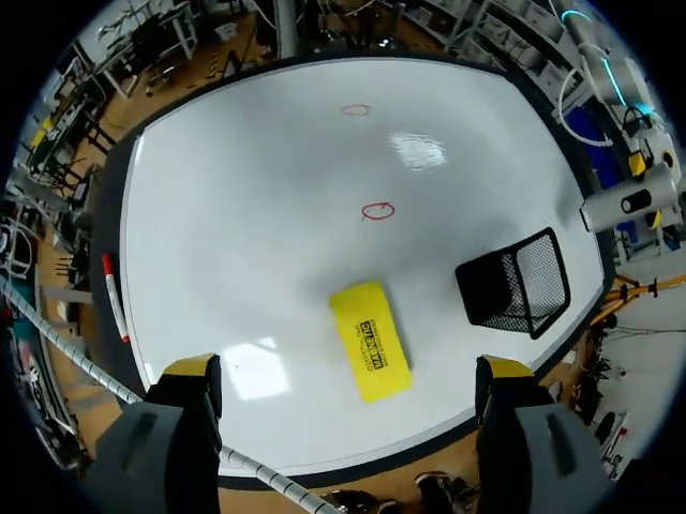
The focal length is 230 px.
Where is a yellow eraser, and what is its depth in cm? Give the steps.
Location: (360, 307)
Opposite edges: (346, 349), (396, 333)
Apparent size = √((396 - 346)² + (349 - 333)²) = 52 px
True size ≈ 4.7 cm
Depth = focal length × true size / apparent size = 230 × 4.7 / 52 = 20.8 cm
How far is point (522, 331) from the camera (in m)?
0.139
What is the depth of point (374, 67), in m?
0.286
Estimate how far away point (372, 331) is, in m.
0.192
